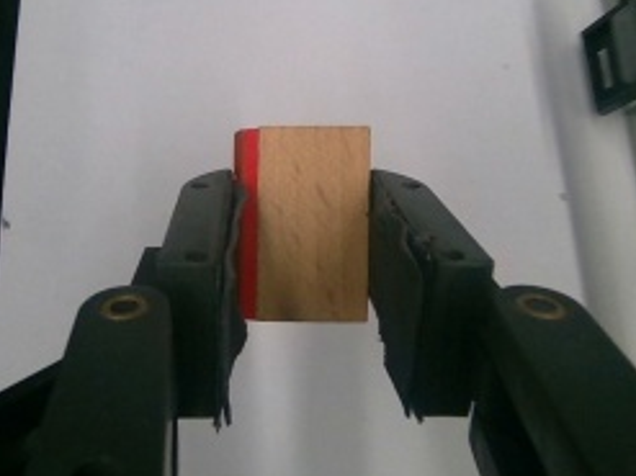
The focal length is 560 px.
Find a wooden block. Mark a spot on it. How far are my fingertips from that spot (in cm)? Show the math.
Where the fingertips would meet: pixel (298, 212), depth ≈ 11.2 cm
Wooden block: pixel (302, 163), depth ≈ 9.0 cm
Ahead = object depth − fingertip depth = 9.0 − 11.2 = -2.2 cm
Right of the fingertips ≈ -0.1 cm
Down from the fingertips ≈ -0.9 cm
Straight-line distance = √(ahead² + right² + down²) = √((-2.2)² + (-0.1)² + (-0.9)²) = 2.4 cm
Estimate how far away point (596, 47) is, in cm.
16.5
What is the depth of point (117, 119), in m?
0.17
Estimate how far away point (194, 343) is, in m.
0.07
